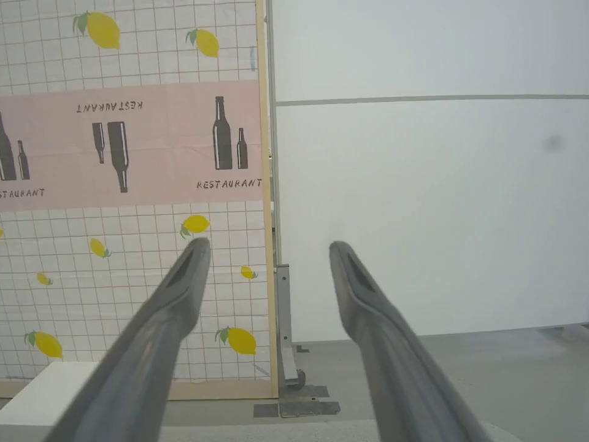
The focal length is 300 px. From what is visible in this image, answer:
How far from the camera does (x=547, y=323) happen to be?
1176 millimetres

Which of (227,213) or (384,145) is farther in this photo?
(384,145)

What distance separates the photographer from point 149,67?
0.725 meters

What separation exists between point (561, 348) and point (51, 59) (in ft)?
6.099

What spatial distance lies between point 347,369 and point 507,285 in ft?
2.083

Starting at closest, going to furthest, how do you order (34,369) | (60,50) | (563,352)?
(60,50), (34,369), (563,352)

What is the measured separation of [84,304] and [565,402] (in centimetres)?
141.2

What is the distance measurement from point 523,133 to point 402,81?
434mm

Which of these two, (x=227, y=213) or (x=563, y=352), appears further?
(x=563, y=352)

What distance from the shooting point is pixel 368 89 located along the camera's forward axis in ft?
3.181

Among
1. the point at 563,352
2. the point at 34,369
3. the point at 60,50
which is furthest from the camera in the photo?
the point at 563,352

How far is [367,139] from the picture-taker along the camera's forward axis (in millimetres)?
997

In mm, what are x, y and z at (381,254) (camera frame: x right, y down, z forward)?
(293, 113, 1069)

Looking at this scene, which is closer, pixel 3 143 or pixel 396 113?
pixel 3 143

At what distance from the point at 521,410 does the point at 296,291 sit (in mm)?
708

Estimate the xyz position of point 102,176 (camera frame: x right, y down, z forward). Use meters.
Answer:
(-0.515, -0.120, 0.761)

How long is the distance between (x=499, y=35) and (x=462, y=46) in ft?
0.403

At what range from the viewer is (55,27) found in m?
0.680

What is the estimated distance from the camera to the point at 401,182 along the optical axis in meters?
1.032

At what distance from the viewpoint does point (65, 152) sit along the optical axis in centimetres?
73.8

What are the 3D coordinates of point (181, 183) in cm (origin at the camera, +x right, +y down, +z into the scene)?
(-30.2, -10.0, 78.8)

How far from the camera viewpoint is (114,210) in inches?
30.77

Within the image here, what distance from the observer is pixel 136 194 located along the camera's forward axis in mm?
780
